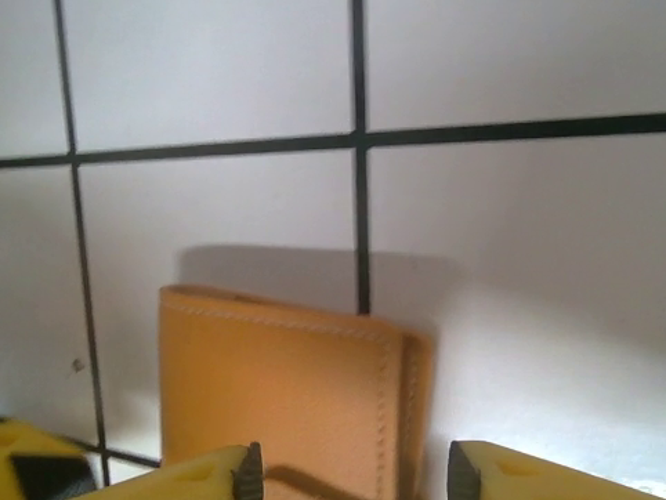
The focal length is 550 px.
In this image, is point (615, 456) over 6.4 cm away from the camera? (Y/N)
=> Y
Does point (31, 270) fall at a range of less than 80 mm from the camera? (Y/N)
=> N
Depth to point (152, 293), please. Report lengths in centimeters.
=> ~16.8 cm
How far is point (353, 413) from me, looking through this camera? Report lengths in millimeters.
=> ~124 mm
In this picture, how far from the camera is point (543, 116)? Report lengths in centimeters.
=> ~11.4 cm
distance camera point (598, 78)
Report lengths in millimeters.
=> ~109 mm
